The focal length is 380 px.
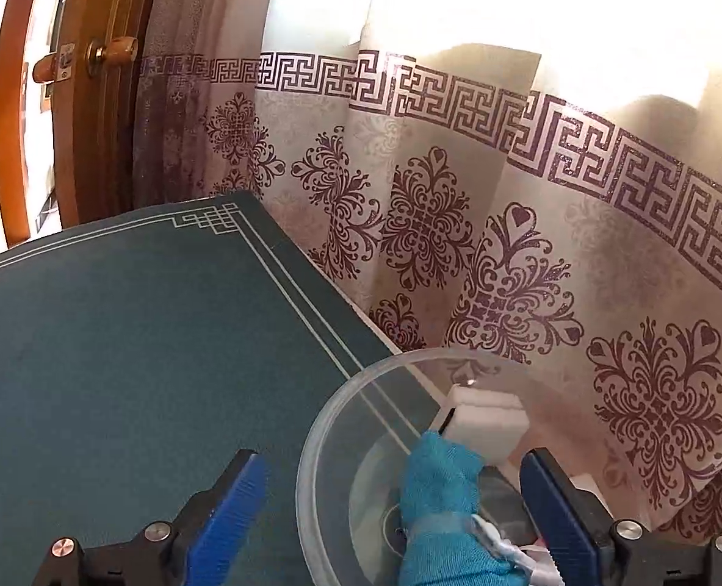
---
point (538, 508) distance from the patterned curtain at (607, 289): 180 millimetres
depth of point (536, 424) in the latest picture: 242 millimetres
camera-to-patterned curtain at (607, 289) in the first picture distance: 207 millimetres
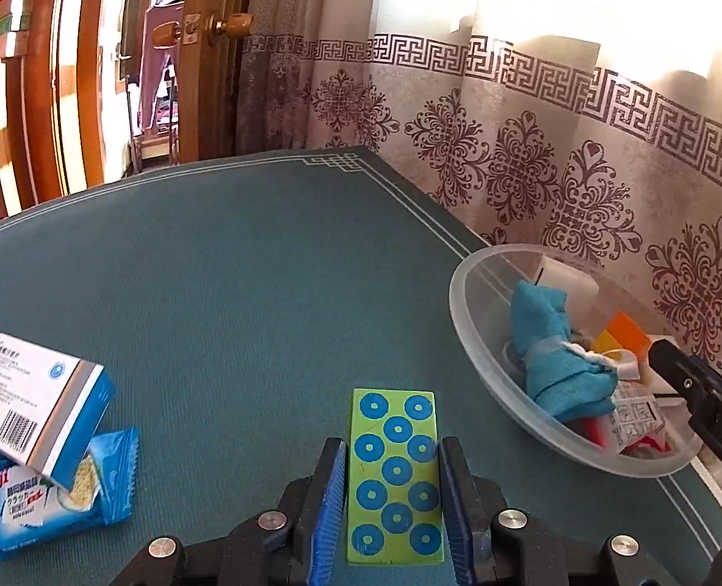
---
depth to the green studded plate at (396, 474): 103 millimetres
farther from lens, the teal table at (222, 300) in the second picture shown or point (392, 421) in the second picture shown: The teal table at (222, 300) in the second picture shown
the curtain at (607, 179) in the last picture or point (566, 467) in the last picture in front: Point (566, 467) in the last picture
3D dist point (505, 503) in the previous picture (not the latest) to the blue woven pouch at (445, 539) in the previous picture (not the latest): 79 millimetres
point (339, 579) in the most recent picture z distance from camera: 125 millimetres
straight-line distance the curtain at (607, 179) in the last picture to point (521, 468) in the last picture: 251 millimetres
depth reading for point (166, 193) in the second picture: 387 millimetres
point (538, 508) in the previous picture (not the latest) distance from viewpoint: 81 millimetres
